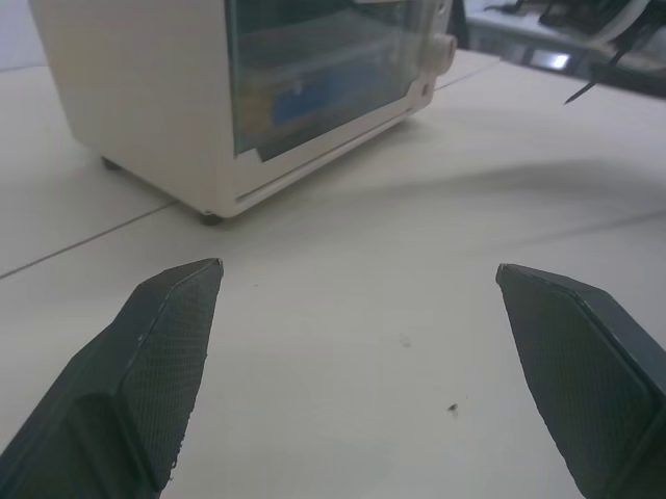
Depth to pixel (354, 126), please. Measure in mm. Roughly is fine. Just the number. Answer: 364
Depth to pixel (181, 300), please. Measure in mm. Roughly is fine. Just the number. Answer: 76
Depth to pixel (133, 342), please. Measure in mm. Roughly is fine. Just the number. Answer: 62
Depth to pixel (125, 447), please. Measure in mm. Roughly is fine. Just the number. Answer: 60
Depth to pixel (411, 107), please. Measure in mm. Roughly is fine. Just the number. Answer: 444
Depth to pixel (198, 350), please. Measure in mm. Roughly is fine. Just the number. Answer: 84
